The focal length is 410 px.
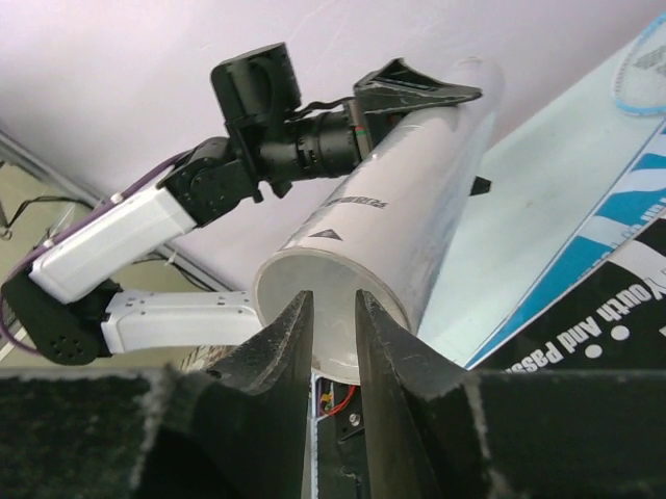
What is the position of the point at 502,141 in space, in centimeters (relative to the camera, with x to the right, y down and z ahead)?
(26.2, -17.5, 64.6)

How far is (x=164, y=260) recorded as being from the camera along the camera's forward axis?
79.9 centimetres

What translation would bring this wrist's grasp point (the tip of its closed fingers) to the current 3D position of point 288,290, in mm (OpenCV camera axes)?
(-18, -1, 14)

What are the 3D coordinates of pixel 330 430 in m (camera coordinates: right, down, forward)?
(-0.009, 0.226, 0.512)

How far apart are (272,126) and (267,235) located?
0.479 m

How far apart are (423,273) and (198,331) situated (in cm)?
38.1

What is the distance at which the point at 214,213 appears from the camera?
1.258 ft

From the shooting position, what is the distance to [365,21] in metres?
0.597

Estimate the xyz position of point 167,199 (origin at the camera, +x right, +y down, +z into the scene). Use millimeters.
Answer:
(-157, -49, 373)

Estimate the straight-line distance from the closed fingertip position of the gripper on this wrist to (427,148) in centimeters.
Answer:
11.4

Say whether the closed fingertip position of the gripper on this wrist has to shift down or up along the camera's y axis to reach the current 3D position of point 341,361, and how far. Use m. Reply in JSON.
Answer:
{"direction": "down", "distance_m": 0.028}

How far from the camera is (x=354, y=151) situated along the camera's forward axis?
0.334m

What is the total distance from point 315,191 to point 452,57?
0.319 m

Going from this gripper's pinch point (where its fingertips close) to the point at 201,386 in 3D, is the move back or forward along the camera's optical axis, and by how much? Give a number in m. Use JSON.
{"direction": "back", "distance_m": 0.115}

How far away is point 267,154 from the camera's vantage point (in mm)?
364

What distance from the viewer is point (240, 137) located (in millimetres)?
352

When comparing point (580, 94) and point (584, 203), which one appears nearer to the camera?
point (584, 203)

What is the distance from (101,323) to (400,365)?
0.456m

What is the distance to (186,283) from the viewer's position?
0.830 m

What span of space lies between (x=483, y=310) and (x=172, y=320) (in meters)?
0.353

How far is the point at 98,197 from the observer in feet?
2.338

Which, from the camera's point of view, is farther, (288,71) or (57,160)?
(57,160)

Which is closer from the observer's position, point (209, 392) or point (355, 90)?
point (209, 392)

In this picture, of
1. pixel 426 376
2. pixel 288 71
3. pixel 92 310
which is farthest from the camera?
pixel 92 310

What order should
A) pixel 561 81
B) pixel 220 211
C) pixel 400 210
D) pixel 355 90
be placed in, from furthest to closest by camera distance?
pixel 561 81 → pixel 220 211 → pixel 355 90 → pixel 400 210

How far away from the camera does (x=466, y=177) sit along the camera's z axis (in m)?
0.223

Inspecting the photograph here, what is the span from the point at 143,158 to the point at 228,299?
36.3cm
